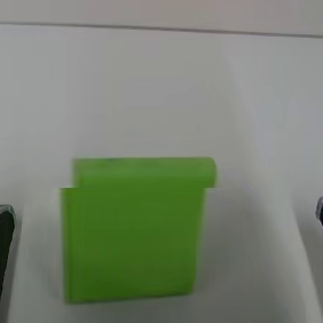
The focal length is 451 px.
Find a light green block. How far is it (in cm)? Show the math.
Pixel: (133, 224)
Edges: (139, 157), (139, 298)
Span in the image = 298 - 157 = 141 px
True span: about 3.3 cm
Depth = focal length * true span / span in the image = 451 * 3.3 / 141 = 10.6 cm
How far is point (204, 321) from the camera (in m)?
0.105
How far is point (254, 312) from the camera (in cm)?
10.8
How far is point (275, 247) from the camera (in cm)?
12.0
